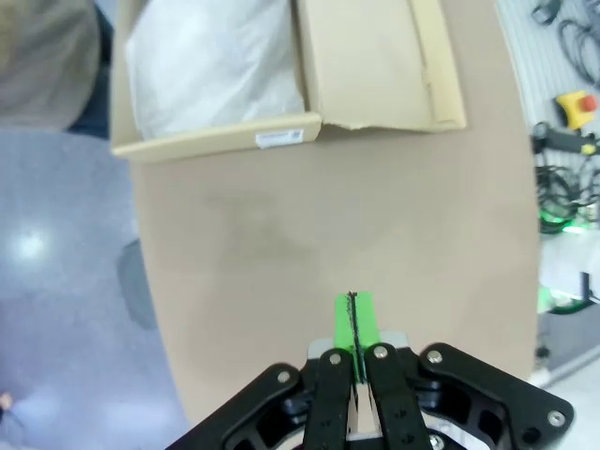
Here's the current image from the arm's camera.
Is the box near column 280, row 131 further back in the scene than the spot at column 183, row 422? No
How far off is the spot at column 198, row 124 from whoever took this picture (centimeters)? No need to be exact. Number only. 34
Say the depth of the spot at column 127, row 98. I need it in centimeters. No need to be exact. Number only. 32
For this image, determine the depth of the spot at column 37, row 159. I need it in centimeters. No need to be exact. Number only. 124
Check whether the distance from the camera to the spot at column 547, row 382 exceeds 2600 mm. No
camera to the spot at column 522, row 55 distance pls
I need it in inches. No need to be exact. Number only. 23
